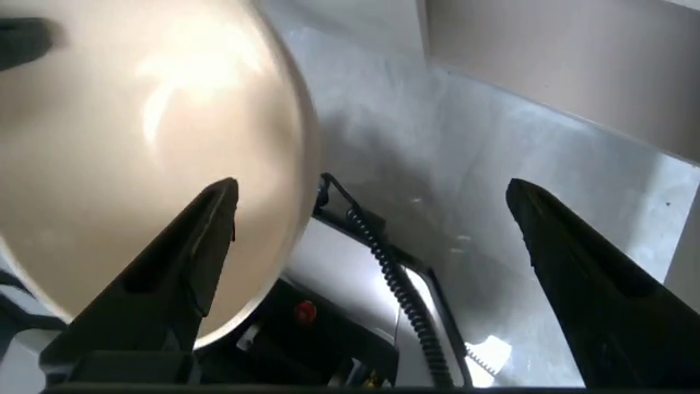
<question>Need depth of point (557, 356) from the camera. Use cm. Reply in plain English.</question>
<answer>The camera is separated from point (557, 356) by 63.5 cm.</answer>
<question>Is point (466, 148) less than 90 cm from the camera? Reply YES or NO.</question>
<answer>YES.</answer>
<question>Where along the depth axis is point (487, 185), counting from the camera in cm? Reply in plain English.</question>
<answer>The range from the camera to point (487, 185) is 63.4 cm.</answer>
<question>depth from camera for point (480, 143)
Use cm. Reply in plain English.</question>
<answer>The depth of point (480, 143) is 62.8 cm.</answer>
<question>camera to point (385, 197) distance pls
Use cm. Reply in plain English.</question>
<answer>In camera coordinates, point (385, 197) has a depth of 68.4 cm.</answer>
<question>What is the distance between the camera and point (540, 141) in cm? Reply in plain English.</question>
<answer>By my estimate, point (540, 141) is 60.1 cm from the camera.</answer>
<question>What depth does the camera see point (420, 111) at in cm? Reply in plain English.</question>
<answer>Point (420, 111) is at a depth of 64.7 cm.</answer>
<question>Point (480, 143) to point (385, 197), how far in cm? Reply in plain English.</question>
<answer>Between point (480, 143) and point (385, 197), the distance is 19.7 cm.</answer>
